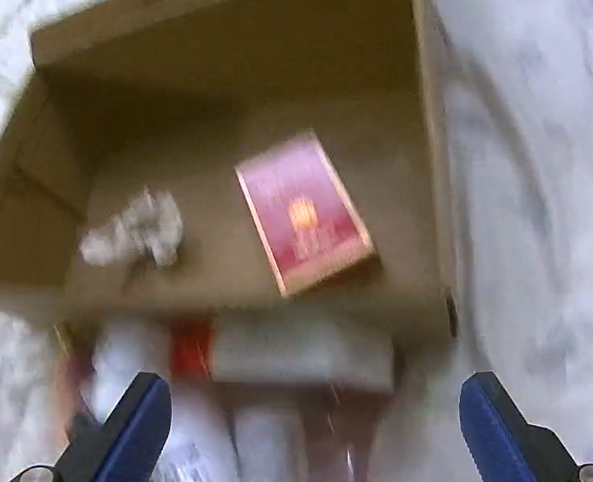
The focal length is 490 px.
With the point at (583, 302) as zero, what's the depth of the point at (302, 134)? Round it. Approx. 11 cm.
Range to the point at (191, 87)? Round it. Approx. 33 cm.
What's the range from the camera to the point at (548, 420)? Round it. Approx. 20 cm.
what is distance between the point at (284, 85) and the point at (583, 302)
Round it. Approx. 23 cm.
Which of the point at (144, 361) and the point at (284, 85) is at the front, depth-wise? The point at (144, 361).
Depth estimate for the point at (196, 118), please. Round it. Approx. 36 cm.
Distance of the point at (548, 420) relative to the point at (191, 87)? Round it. Approx. 31 cm.
